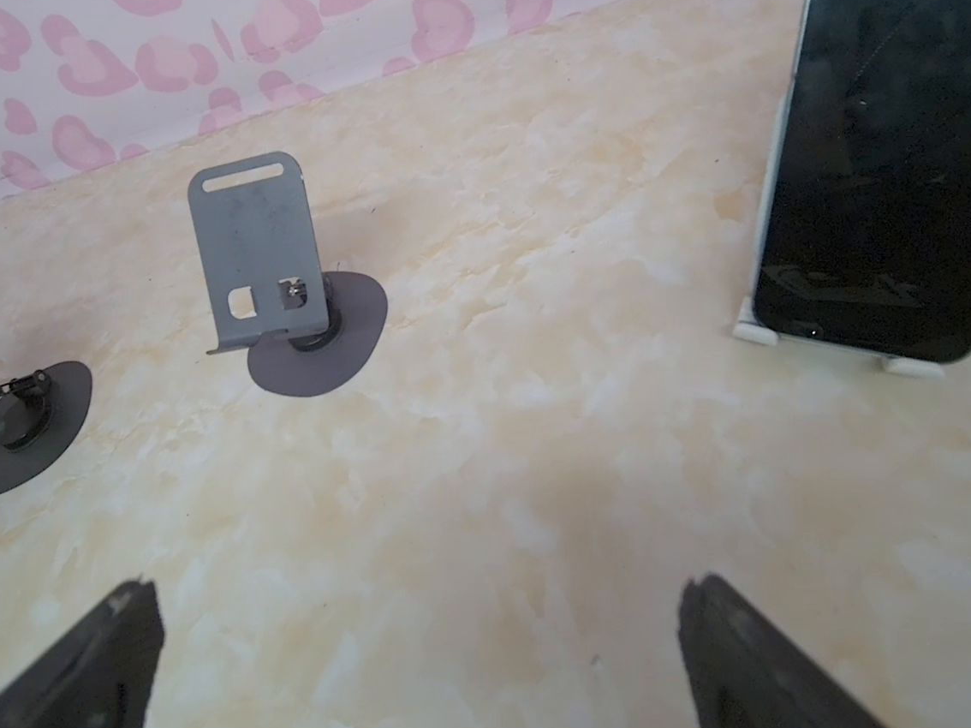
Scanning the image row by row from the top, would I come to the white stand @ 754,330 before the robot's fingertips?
Yes
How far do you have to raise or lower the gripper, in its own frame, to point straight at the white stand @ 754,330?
Down by 0.036 meters
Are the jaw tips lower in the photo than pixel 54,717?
No
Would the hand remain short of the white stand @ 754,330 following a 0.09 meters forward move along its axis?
Yes
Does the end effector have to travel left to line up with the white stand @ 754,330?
No
